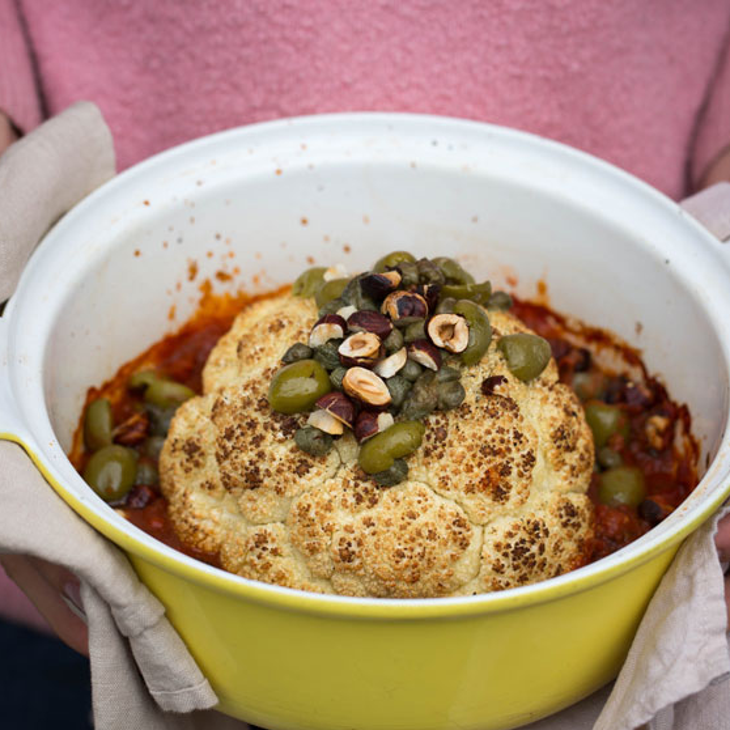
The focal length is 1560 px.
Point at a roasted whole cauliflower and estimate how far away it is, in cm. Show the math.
Position in the image: (360, 522)
Endpoints: (164, 455), (588, 499)
Size in pixels = sqrt((588 - 164)^2 + (499 - 455)^2) = 426 px
Real size: about 14.3 cm
Distance = focal length * real size / size in pixels = 1560 * 14.3 / 426 = 52.4 cm
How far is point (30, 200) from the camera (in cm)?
55.3
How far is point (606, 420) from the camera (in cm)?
58.0
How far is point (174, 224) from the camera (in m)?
0.592
